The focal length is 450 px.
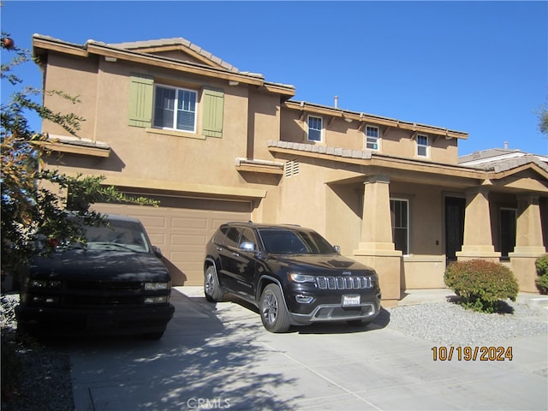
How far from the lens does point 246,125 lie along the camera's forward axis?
44.3 feet

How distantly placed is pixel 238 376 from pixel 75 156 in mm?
8258

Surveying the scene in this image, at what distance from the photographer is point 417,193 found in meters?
12.7

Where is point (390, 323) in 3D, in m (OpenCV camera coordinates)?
(2.23, 2.24, 8.52)

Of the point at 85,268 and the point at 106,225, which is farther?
the point at 85,268

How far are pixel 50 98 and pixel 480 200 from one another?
37.8 feet

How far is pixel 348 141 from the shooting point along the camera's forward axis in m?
16.8

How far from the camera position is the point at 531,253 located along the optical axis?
12.6 meters

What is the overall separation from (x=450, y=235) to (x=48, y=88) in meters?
12.1

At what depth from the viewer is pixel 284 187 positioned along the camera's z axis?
524 inches

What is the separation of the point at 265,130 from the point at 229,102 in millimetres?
1476

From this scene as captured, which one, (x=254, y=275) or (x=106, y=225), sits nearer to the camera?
(x=106, y=225)

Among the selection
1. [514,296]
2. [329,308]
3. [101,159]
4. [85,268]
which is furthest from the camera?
[101,159]

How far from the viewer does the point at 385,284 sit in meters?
9.70

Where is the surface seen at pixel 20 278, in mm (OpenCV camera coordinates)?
(-3193, 924, 5641)

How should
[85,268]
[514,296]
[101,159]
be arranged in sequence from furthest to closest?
[101,159]
[514,296]
[85,268]

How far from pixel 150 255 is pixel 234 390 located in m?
3.07

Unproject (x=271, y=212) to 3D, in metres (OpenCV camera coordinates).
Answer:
(-0.06, 0.22, 13.46)

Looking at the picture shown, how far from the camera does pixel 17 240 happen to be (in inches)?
153

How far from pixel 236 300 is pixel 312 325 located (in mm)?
2707

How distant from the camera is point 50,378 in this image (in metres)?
4.76

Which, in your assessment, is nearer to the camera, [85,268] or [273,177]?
[85,268]

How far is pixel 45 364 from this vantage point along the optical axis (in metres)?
5.14
